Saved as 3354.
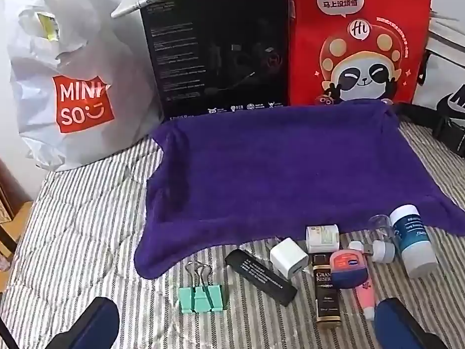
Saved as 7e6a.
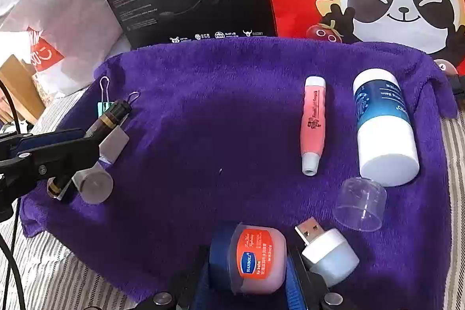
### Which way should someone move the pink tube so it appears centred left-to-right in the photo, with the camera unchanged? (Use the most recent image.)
left

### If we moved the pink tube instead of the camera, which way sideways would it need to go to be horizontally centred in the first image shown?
left

